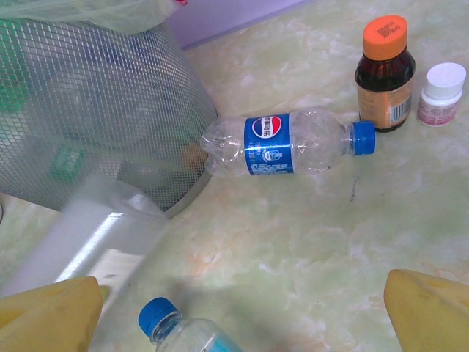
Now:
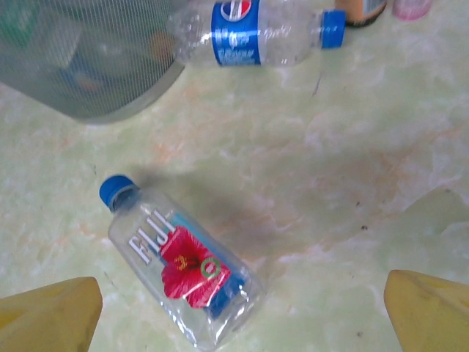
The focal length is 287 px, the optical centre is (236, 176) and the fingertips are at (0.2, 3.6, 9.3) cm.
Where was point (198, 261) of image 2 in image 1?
out of view
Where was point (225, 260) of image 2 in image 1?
out of view
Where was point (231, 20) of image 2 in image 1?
[264, 136]
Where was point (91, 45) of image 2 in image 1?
[130, 169]
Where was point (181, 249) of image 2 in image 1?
out of view
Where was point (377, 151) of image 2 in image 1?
[431, 265]
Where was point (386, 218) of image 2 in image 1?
out of view
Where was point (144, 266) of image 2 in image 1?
out of view
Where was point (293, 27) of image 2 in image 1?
[324, 139]
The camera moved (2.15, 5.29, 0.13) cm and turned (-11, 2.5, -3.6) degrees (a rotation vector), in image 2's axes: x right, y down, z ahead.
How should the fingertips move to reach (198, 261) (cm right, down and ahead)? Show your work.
In image 1: out of view, so can't triangulate
Depth ~ 18.5 cm
Right of the camera = (x - centre x) * depth / focal length = (198 - 236) * 18.5 / 287 = -2.4 cm
Down from the camera = (y - centre y) * depth / focal length = (261 - 176) * 18.5 / 287 = 5.5 cm
Offset = (right, down, depth) - fingertips = (-2.4, 5.5, 18.5) - (0.2, 3.6, 9.3) = (-2.6, 1.9, 9.2) cm
Between the fingers? no
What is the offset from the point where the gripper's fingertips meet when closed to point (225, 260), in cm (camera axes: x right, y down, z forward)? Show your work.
In image 1: out of view, so can't triangulate
Depth ~ 18.5 cm
Right of the camera = (x - centre x) * depth / focal length = (225 - 236) * 18.5 / 287 = -0.7 cm
Down from the camera = (y - centre y) * depth / focal length = (260 - 176) * 18.5 / 287 = 5.4 cm
Offset = (right, down, depth) - fingertips = (-0.7, 5.4, 18.5) - (0.2, 3.6, 9.3) = (-0.9, 1.8, 9.2) cm
Between the fingers? no
